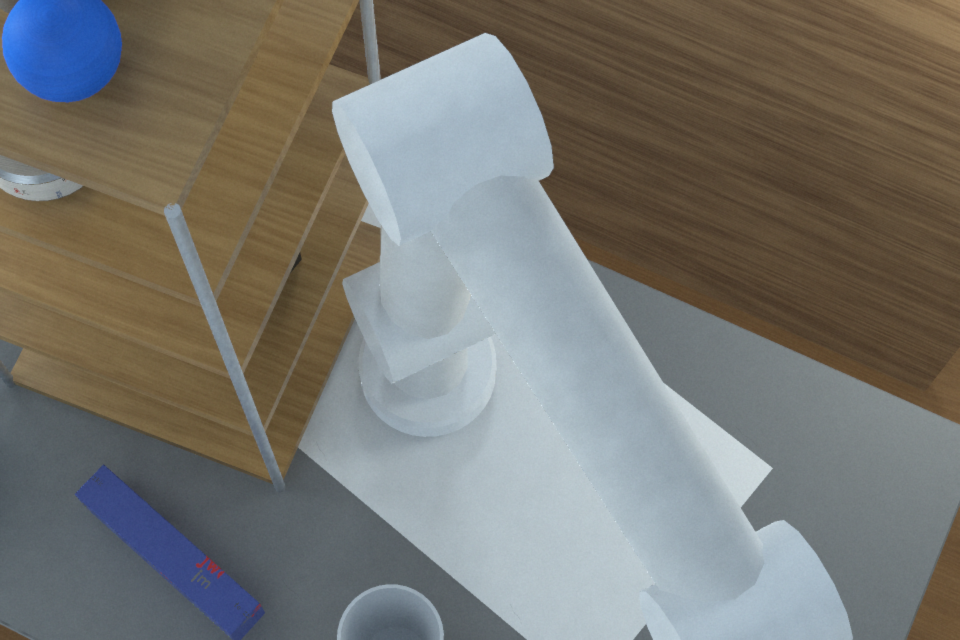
The camera is separated from the box at column 170, row 553 by 152 centimetres.
From where the picture was taken, the ball at column 62, row 47 is about 98 centimetres away.
By my estimate, the surface at column 406, row 626 is 154 centimetres from the camera.
distance from the ball at column 62, row 47 to the surface at column 319, row 366 is roughly 67 centimetres
From the box at column 170, row 553 to the surface at column 521, row 452 it is 32 centimetres.
From the surface at column 336, row 41 to the surface at column 406, row 626 it is 56 centimetres.
The surface at column 380, row 593 has a depth from the camera of 146 centimetres.
